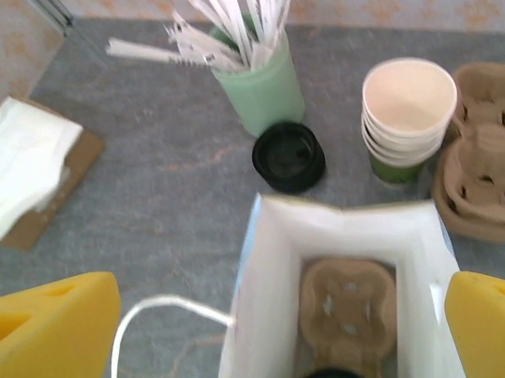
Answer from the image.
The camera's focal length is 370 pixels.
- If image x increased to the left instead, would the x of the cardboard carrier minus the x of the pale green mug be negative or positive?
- negative
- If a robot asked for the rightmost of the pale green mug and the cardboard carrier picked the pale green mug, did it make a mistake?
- yes
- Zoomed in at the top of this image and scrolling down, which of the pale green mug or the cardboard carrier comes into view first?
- the pale green mug
